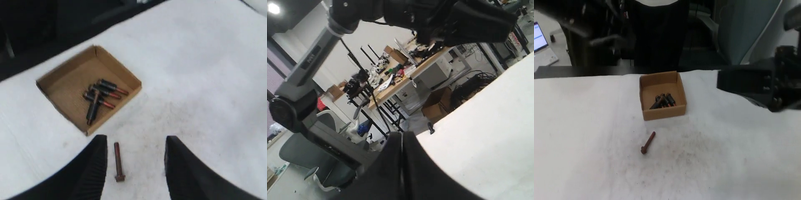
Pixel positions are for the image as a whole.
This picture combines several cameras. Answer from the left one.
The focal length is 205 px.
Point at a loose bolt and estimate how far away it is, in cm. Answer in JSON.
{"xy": [117, 161], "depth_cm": 38.7}
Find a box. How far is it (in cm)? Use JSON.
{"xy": [69, 85], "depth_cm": 45.1}
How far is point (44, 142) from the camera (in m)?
0.391
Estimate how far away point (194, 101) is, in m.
0.486
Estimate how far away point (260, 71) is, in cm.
56.1
